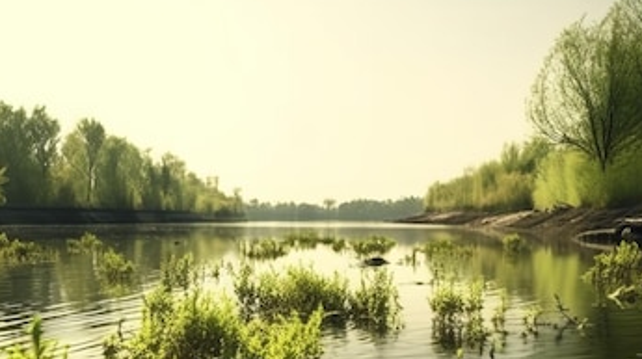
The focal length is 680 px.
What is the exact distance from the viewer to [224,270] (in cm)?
3275

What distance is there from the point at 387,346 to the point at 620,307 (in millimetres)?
8547

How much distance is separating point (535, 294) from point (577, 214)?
156 ft

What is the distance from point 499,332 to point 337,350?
165 inches

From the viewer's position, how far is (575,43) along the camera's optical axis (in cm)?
6407

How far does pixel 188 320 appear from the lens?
12.0m

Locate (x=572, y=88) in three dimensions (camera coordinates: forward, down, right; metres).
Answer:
(64.30, -8.46, 23.55)

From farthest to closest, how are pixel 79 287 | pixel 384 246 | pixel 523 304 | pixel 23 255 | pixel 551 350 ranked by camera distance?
pixel 384 246 → pixel 23 255 → pixel 79 287 → pixel 523 304 → pixel 551 350

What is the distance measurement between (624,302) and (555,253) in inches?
828

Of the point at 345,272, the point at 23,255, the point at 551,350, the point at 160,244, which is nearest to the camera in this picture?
the point at 551,350

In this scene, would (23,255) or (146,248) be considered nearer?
(23,255)

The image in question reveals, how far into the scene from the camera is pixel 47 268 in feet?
110

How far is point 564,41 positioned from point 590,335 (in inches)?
2144

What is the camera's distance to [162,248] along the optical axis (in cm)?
5287

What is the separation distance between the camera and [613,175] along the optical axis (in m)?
61.0

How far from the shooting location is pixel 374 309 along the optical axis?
17.9 meters

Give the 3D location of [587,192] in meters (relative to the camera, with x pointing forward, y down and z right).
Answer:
(64.76, 1.31, 25.39)

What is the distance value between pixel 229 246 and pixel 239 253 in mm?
11190

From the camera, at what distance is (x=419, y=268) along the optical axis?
32.9 meters

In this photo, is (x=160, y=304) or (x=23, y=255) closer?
(x=160, y=304)

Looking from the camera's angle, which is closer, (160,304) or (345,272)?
(160,304)

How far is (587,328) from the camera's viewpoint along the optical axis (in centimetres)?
1636

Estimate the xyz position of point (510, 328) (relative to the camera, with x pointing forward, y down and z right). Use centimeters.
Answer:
(1668, 371, 472)
